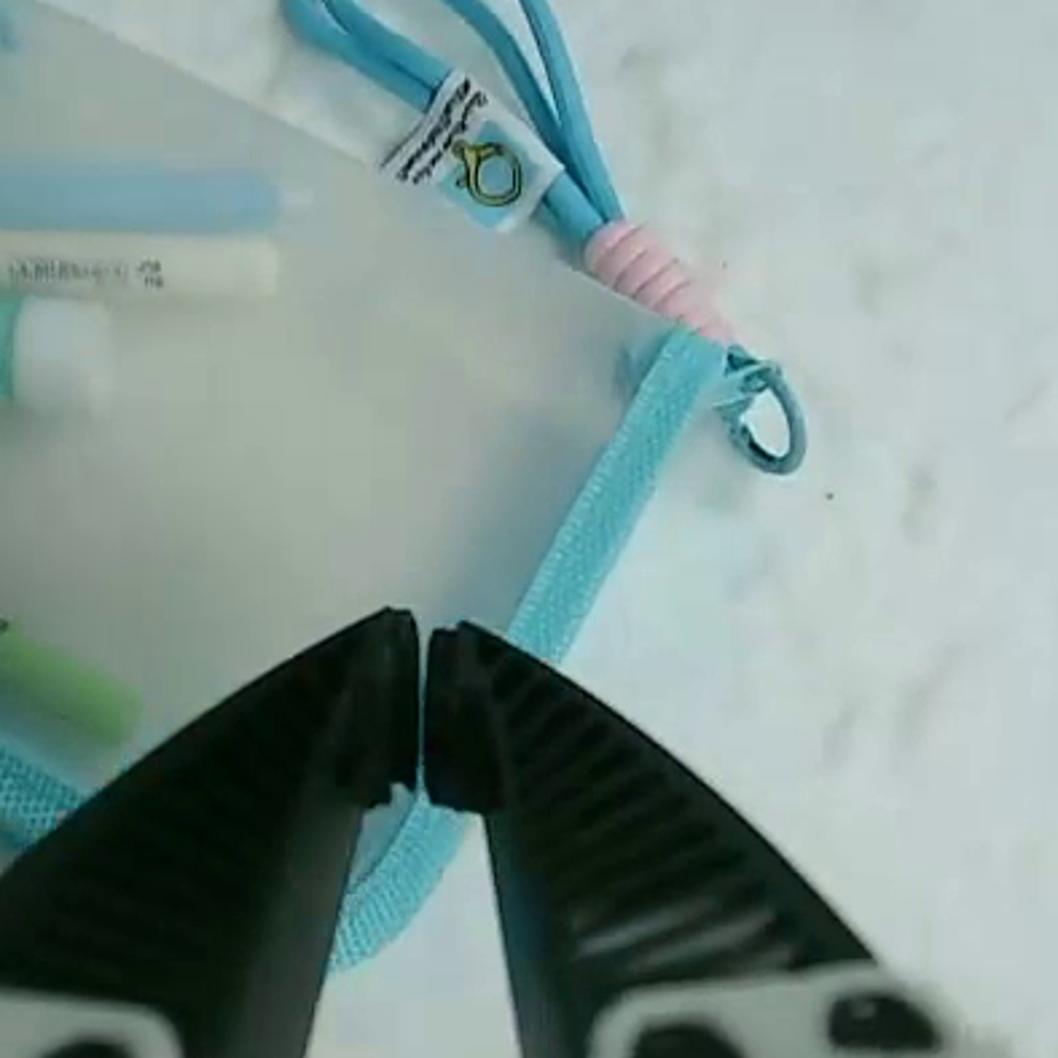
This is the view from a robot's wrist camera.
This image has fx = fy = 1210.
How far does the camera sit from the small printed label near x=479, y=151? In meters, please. 0.246 meters.
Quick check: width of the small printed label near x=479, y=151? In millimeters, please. 29 millimeters.
